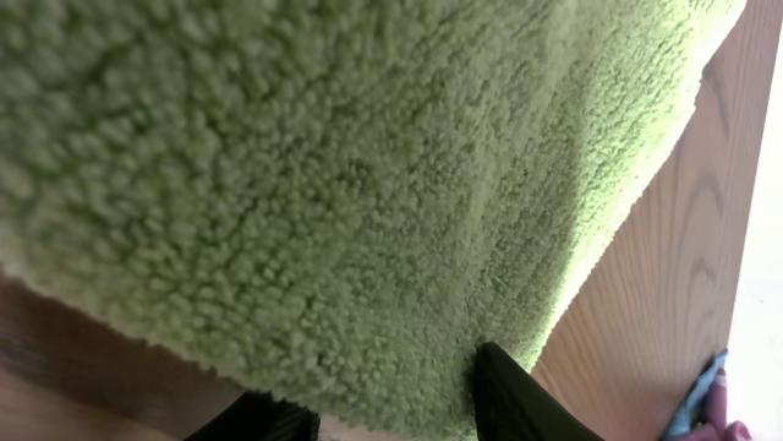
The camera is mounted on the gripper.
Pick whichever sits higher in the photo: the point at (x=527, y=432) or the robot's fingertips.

the robot's fingertips

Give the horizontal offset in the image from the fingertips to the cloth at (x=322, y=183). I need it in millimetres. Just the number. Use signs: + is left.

+12

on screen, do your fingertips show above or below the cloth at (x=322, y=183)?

below

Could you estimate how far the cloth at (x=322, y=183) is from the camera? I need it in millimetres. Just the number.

70

